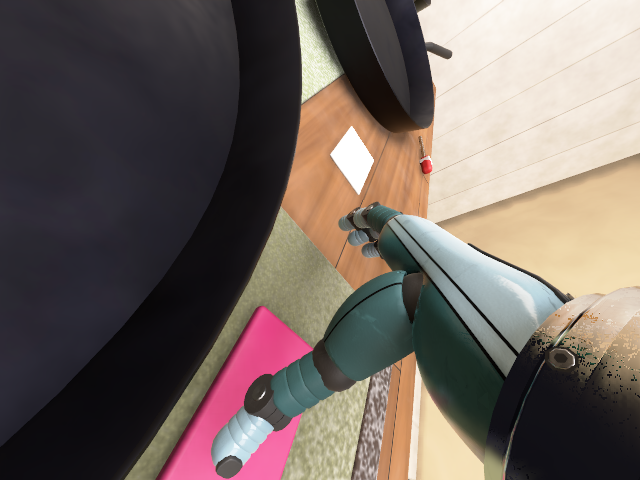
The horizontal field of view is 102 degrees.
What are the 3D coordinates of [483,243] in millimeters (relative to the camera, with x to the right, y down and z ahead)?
(1460, 31, 2317)

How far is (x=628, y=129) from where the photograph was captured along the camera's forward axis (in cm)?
186.3

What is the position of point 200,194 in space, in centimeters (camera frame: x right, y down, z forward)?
(-6.9, -2.6, 15.1)

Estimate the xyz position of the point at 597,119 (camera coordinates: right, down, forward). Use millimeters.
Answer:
(2014, -875, 1884)

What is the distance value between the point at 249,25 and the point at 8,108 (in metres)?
0.169

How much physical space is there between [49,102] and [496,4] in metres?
2.506

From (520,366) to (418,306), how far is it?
0.090ft

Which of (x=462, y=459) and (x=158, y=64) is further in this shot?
(x=462, y=459)

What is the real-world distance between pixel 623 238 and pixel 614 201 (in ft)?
1.264

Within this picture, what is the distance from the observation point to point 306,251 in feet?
0.698

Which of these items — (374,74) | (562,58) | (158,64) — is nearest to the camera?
(158,64)

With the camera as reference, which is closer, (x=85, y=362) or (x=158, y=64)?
(x=85, y=362)

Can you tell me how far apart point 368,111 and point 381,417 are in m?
0.433

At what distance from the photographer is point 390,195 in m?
0.399

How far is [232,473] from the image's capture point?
0.086 meters

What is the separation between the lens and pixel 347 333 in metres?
0.082

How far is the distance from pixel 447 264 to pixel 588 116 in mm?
2793

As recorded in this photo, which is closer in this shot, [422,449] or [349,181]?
[349,181]

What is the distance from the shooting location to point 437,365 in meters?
0.062

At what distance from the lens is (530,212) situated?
7.358 ft

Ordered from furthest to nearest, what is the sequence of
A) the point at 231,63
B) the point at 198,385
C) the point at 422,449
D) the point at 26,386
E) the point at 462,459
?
the point at 422,449
the point at 462,459
the point at 231,63
the point at 198,385
the point at 26,386

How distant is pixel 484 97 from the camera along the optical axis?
201.8 cm

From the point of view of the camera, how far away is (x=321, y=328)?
0.198 meters
